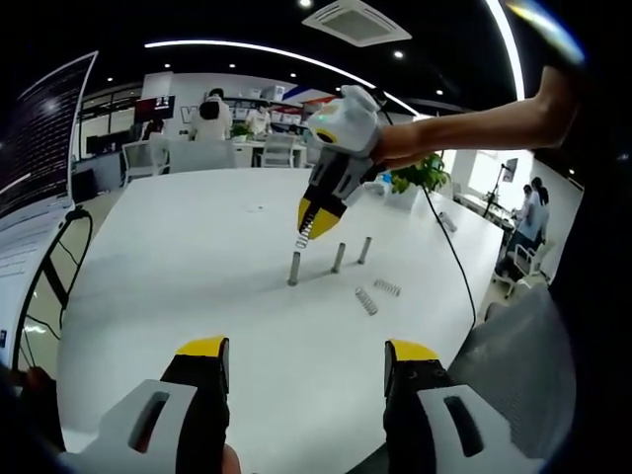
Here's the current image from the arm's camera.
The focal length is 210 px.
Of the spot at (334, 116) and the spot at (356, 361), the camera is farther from the spot at (356, 361).
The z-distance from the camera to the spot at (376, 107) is 0.19m.
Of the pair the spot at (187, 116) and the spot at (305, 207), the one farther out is the spot at (187, 116).
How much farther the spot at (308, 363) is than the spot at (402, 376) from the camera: 0.15m.
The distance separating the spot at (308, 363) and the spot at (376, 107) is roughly 0.30m.
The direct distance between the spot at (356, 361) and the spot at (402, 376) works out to 0.18m.
